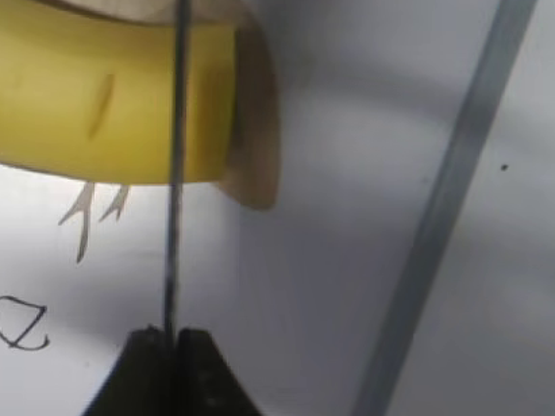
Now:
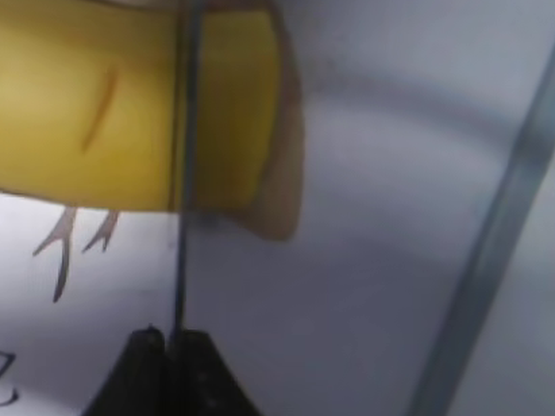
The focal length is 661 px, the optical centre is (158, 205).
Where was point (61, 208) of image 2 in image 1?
[82, 183]
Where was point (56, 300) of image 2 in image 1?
[78, 262]
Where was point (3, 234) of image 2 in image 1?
[34, 207]
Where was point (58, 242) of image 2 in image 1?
[80, 213]
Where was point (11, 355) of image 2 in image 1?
[43, 308]
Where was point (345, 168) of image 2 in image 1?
[316, 148]
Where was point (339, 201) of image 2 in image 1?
[312, 176]
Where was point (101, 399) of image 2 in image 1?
on the gripper
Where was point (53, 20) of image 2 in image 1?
[70, 33]
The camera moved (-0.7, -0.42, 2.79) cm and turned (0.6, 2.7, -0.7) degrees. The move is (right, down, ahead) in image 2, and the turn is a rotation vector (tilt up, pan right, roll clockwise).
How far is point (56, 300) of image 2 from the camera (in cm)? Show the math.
Same point in image 1: (78, 262)
Lens distortion: small
Without the rotation = (78, 262) rotated by (-0.6, -2.7, 0.7) degrees = (45, 268)
Disparity in y = 268 − 300 = -32 px
Pixels from centre = 268 − 205 = 63 px
Depth = (focal length × move down − pixels from centre × move ahead) ÷ disparity = (661 × (-0.42) − 63 × 2.79) ÷ (-32) = (-277.62 − 175.77) ÷ (-32) = -453.39 ÷ (-32) = 14.2 cm
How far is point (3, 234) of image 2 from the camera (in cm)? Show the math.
Same point in image 1: (34, 207)
Lens distortion: small
Without the rotation = (34, 207) rotated by (-0.6, -2.7, 0.7) degrees = (1, 212)
Disparity in y = 212 − 234 = -22 px
Pixels from centre = 212 − 205 = 7 px
Depth = (focal length × move down − pixels from centre × move ahead) ÷ disparity = (661 × (-0.42) − 7 × 2.79) ÷ (-22) = (-277.62 − 19.53) ÷ (-22) = -297.15 ÷ (-22) = 13.5 cm
